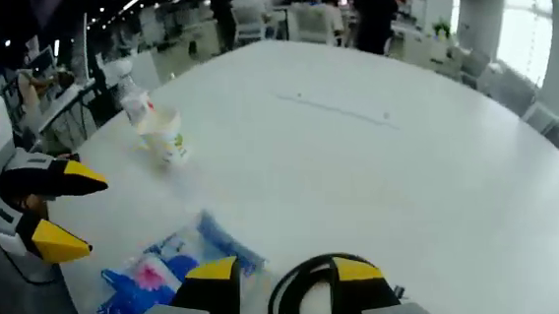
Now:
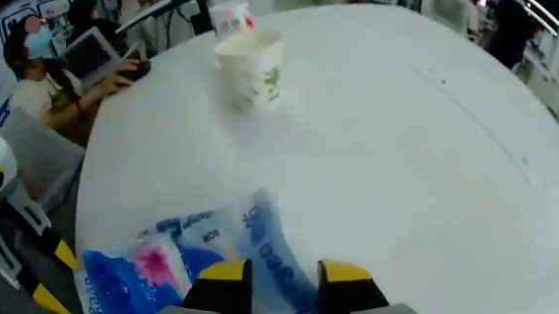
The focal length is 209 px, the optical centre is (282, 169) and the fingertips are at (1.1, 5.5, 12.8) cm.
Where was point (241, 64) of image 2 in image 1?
[156, 137]
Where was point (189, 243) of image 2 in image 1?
[168, 255]
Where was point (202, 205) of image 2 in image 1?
[167, 233]
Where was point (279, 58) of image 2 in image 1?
[179, 125]
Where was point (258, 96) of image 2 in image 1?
[172, 156]
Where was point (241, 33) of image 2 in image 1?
[147, 115]
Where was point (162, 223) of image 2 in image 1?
[147, 250]
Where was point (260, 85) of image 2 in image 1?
[172, 148]
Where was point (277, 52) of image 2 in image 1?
[177, 122]
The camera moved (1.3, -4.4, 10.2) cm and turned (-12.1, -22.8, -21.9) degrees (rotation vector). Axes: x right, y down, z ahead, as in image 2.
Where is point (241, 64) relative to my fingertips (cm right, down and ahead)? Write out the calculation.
Same point in image 1: (156, 137)
Lens distortion: too large to triangulate
Depth by eye ≈ 17.7 cm
Right of the camera ≈ -3.9 cm
Down from the camera ≈ -9.9 cm
Offset = (right, down, depth) - fingertips = (-3.9, -9.9, 17.7) - (1.1, 5.5, 12.8) = (-5.0, -15.4, 4.9) cm
Is that point where the fingertips would close? no
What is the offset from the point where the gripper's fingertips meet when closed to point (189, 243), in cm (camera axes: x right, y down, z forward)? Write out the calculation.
Same point in image 1: (168, 255)
Lens distortion: noticeable, but triangulation still works here
With the camera's turn undone = (168, 255) rotated by (12.1, 22.8, 21.9) degrees = (250, 174)
Parallax in y = 174 - 243 = -69 px
Pixels from centre = 174 - 169 = 5 px
Depth = (focal length · move down - pixels from centre · move ahead) / parallax = (209 · (-4.4) - 5 · 10.2) / (-69) = (-919.6 - 51) / (-69) = -970.6 / (-69) = 14.1 cm
Right of the camera ≈ -7.1 cm
Down from the camera ≈ 5.6 cm
Offset = (right, down, depth) - fingertips = (-7.1, 5.6, 14.1) - (1.1, 5.5, 12.8) = (-8.2, 0.1, 1.3) cm
Is that point where the fingertips would close? no
